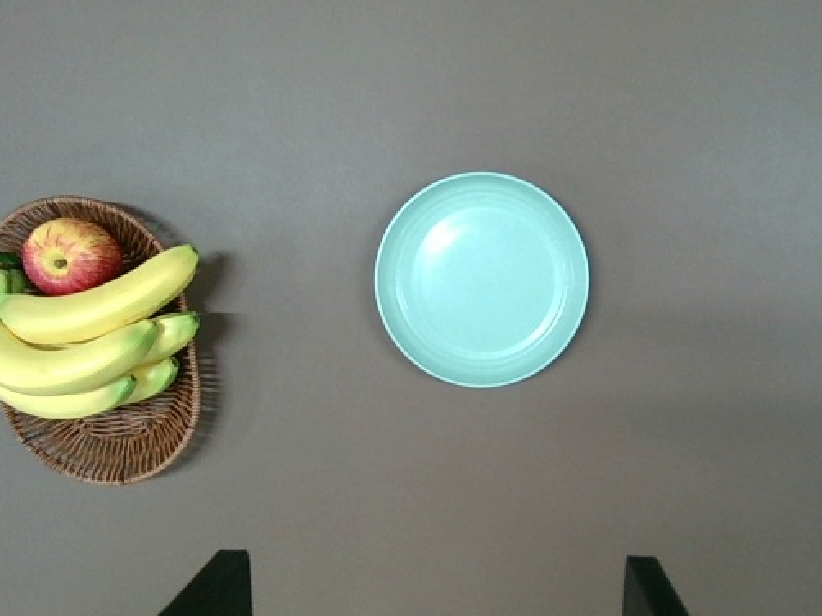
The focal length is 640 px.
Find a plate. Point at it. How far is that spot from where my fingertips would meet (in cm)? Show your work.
Where the fingertips would meet: at (438, 592), depth: about 16.4 cm
Plate: at (482, 267), depth: about 60.5 cm
Ahead = object depth - fingertip depth = 60.5 - 16.4 = 44.1 cm
Right of the fingertips: about 1.4 cm
Down from the fingertips: about -14.3 cm
Distance = sqrt(ahead^2 + right^2 + down^2) = sqrt(44.1^2 + 1.4^2 + (-14.3)^2) = 46.4 cm
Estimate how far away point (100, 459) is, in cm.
63.8
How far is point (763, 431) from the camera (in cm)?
63.1
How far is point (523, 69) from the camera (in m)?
0.58
